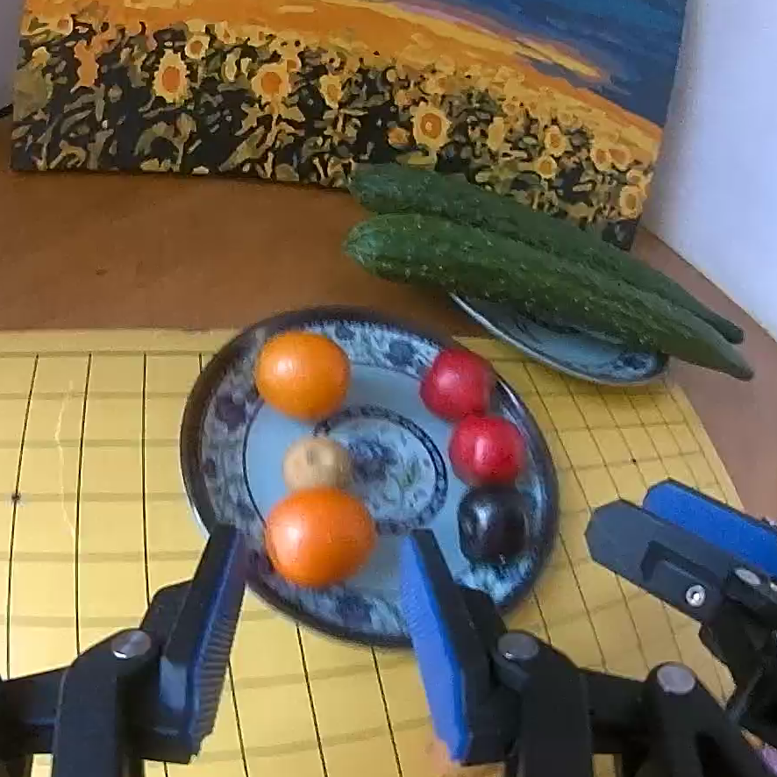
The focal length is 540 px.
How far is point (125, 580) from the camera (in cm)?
15.8
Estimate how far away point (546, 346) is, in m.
0.272
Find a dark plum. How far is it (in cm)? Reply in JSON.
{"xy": [493, 525], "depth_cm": 17.2}
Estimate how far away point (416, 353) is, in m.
0.239
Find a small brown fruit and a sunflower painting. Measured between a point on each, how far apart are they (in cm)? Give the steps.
Small brown fruit: pixel (317, 466), depth ≈ 17.3 cm
Sunflower painting: pixel (342, 8), depth ≈ 26.9 cm
Difference in the image plane ≈ 26.7 cm
Depth difference = 26.9 - 17.3 = 9.6 cm
Total distance = √(difference in the image plane² + depth difference²) = √(26.7² + 9.6²) = 28.4 cm
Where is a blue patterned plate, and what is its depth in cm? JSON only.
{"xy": [509, 578], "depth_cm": 17.7}
